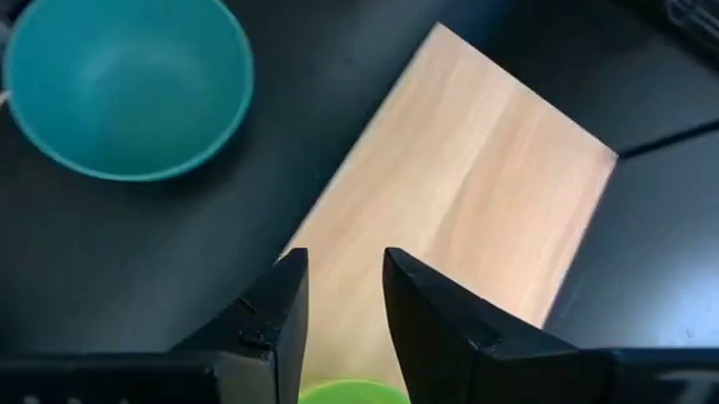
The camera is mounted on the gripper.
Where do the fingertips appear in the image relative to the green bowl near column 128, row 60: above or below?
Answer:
Below.
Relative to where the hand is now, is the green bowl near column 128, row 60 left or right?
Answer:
Left.
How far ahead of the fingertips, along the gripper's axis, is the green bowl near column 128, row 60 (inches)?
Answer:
9.4 inches.
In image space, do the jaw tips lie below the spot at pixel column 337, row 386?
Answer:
No.
